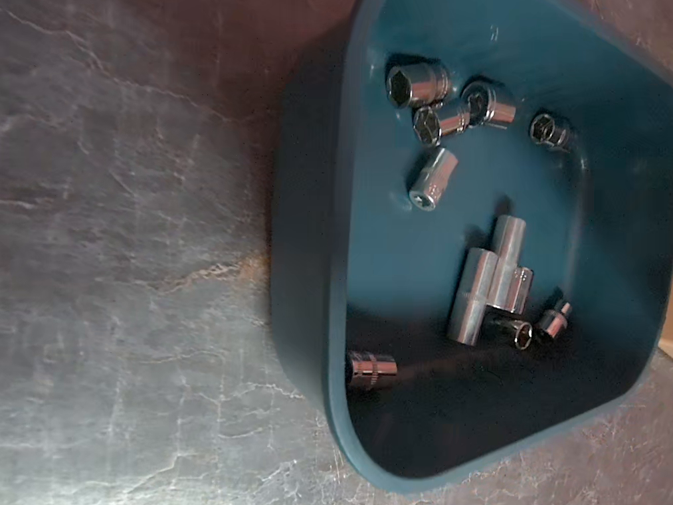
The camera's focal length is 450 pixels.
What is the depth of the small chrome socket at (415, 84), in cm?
19.4
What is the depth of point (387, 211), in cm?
20.5
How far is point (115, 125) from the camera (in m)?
0.136
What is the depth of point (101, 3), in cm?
12.9
